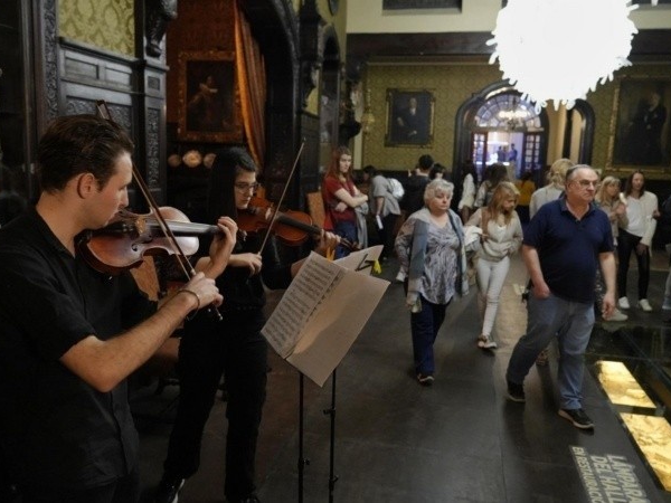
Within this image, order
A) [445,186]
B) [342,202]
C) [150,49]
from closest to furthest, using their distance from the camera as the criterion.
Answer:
1. [150,49]
2. [445,186]
3. [342,202]

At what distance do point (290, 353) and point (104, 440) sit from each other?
75 centimetres

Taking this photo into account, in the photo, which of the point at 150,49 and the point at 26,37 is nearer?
the point at 26,37

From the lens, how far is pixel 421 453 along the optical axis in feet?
10.7

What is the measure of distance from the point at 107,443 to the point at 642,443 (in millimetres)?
3203

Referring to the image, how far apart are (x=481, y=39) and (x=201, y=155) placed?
20.2 feet

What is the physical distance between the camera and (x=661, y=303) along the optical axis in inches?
268

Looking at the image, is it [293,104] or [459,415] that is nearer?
[459,415]

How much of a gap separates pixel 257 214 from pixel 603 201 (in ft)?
15.3

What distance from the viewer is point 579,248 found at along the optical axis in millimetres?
3593

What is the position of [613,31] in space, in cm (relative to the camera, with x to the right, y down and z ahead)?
(169, -134, 367)

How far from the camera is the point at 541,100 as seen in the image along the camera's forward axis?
4.16 m

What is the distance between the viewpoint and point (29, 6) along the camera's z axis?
2.63 meters

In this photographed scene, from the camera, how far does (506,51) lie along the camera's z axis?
407 cm

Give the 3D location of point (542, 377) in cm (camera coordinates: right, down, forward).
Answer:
(155, 94, 449)

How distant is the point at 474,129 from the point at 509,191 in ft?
32.0

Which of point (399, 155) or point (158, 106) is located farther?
point (399, 155)

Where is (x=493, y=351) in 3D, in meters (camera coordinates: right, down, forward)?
(1.33, 0.84, 5.01)

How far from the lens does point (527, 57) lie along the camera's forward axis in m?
3.93

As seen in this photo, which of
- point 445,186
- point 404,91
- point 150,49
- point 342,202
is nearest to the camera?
point 150,49

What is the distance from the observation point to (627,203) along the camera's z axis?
624 cm

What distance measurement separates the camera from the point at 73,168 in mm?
1304

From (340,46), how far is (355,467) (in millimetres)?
7387
